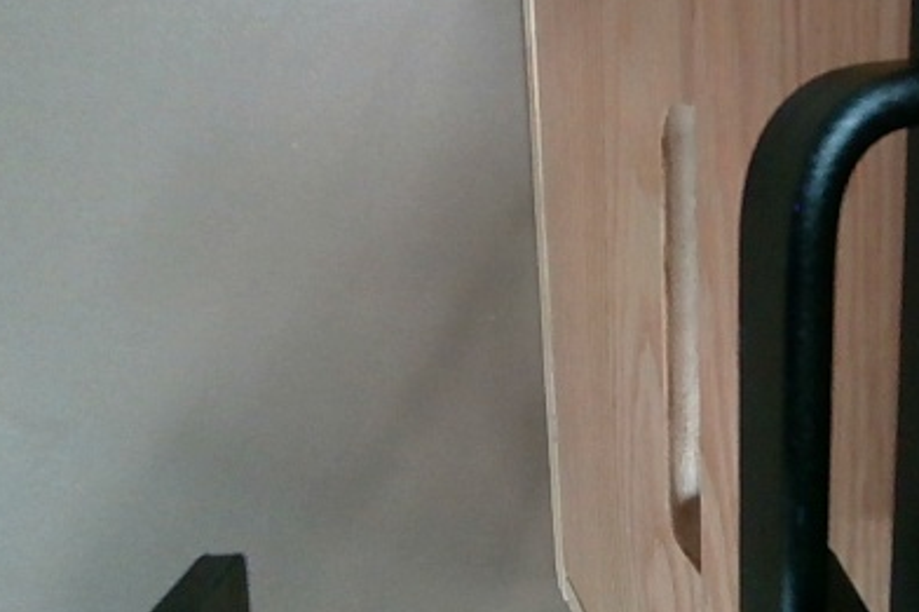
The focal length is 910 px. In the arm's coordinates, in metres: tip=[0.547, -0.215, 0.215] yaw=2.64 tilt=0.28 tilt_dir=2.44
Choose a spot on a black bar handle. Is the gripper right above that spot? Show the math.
Black bar handle: pixel (805, 430)
Where the gripper would land: (396, 253)
Offset right in the image ≈ 0.024 m
Offset up in the image ≈ 0.040 m (as if seen from straight overhead; perspective puts the point's pixel below the landing spot)
Image right, in the arm's axes = (cos(yaw), sin(yaw)) = (cos(2.64), sin(2.64)) = (-0.877, 0.481)
Image up, in the arm's axes = (-sin(yaw), cos(yaw)) = (-0.481, -0.877)
Move = offset right × image right + offset up × image up = 0.024 × (-0.877, 0.481) + 0.040 × (-0.481, -0.877) = (-0.040, -0.024) m
Goal = tip + move = (0.547, -0.215) + (-0.040, -0.024) = (0.507, -0.239) m
Distance to move = √((-0.040)² + (-0.024)²) = 0.047 m
Lined up (within 0.02 m)? 0.047 ≥ 0.02, so no
